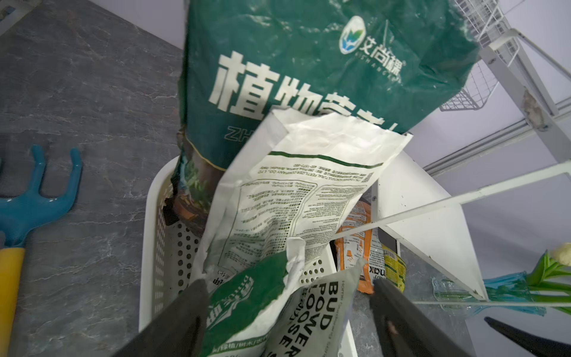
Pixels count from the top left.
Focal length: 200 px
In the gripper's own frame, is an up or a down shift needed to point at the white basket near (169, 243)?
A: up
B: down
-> B
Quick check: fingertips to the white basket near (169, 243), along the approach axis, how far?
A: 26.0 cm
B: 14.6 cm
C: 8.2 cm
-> B
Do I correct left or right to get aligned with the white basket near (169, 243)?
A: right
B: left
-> B
